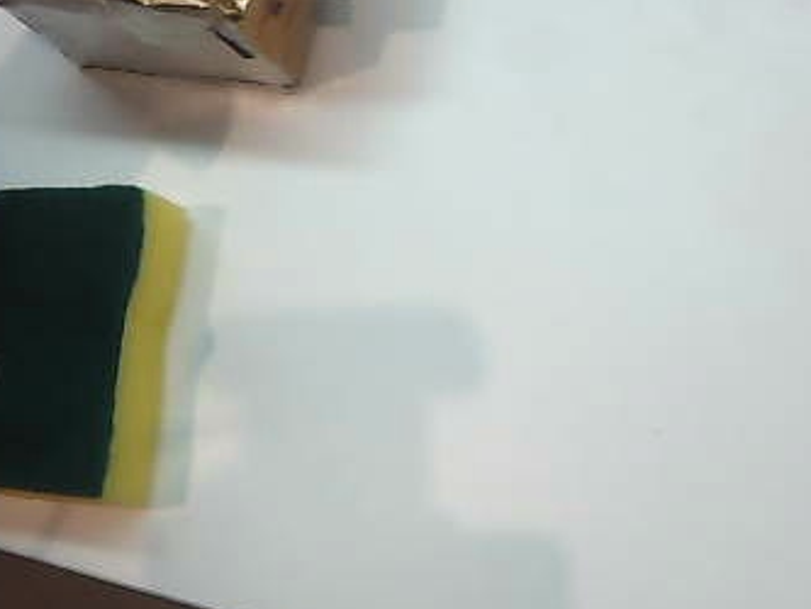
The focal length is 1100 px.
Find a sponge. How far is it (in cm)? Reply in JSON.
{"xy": [79, 269], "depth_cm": 36.8}
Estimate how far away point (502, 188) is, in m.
0.345
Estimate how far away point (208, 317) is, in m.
0.379
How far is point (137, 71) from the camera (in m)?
0.405
